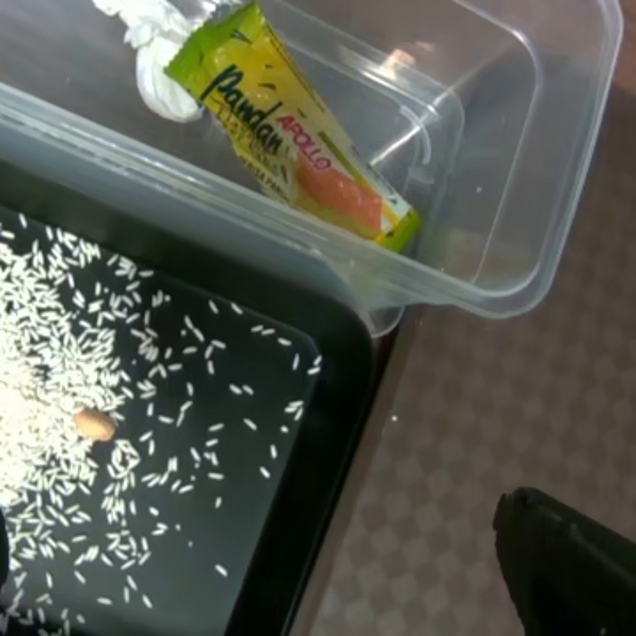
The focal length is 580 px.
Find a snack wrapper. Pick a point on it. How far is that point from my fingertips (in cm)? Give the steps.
Where the fingertips would meet: at (240, 521), depth: about 9.5 cm
Snack wrapper: at (234, 68), depth: about 23.0 cm
Ahead = object depth - fingertip depth = 23.0 - 9.5 = 13.5 cm
Right of the fingertips: about -0.4 cm
Down from the fingertips: about -13.4 cm
Total distance = sqrt(ahead^2 + right^2 + down^2) = sqrt(13.5^2 + (-0.4)^2 + (-13.4)^2) = 19.0 cm
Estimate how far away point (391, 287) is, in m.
0.196
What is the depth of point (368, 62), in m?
0.291
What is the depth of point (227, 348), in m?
0.268
